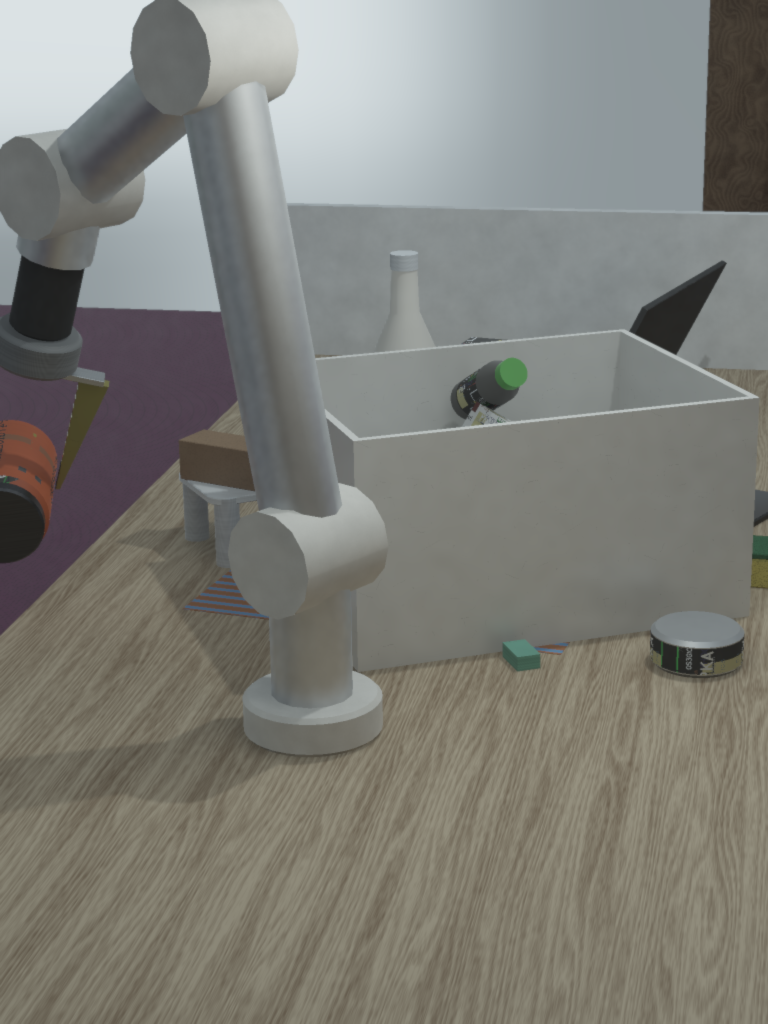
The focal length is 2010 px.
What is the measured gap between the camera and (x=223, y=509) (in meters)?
2.09

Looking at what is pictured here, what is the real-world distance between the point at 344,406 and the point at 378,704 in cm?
46.8

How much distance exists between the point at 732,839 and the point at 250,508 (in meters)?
0.92

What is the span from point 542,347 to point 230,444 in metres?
0.34

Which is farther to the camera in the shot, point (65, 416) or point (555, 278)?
point (65, 416)

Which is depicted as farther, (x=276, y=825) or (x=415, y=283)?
(x=415, y=283)

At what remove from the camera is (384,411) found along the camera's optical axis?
82.41 inches

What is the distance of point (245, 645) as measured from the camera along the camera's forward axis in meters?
1.91

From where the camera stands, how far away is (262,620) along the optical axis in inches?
77.53

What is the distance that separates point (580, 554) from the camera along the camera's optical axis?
6.168 feet

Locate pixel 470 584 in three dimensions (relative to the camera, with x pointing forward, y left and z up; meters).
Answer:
(1.852, -0.080, -0.067)

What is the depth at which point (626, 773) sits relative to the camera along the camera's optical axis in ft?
5.37

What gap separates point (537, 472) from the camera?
6.037 ft

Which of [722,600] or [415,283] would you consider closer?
[722,600]

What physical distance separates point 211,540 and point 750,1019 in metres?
1.04

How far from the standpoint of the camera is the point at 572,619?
74.74 inches

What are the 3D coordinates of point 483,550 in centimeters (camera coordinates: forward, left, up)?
(184.6, -9.1, -3.5)
